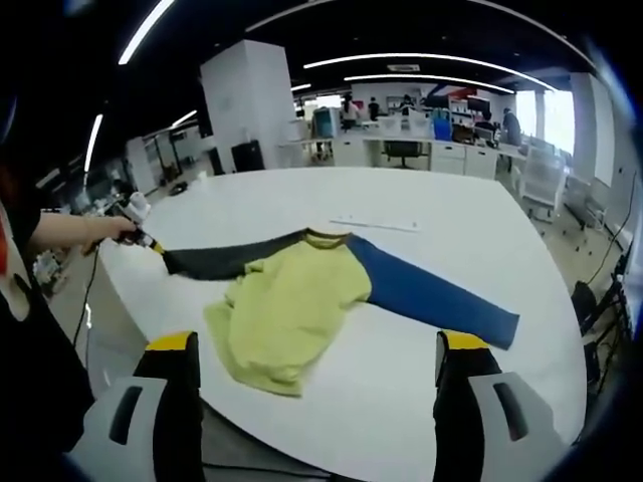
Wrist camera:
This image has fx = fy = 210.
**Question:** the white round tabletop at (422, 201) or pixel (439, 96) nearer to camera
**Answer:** white round tabletop at (422, 201)

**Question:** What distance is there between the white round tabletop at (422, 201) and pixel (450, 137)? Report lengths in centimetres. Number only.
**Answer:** 188

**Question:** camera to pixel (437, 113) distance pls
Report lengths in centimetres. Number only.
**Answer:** 419

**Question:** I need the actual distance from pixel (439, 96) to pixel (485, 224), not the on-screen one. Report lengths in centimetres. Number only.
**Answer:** 602

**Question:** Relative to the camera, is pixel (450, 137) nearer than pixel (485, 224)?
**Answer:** no

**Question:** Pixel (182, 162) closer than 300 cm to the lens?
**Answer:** no

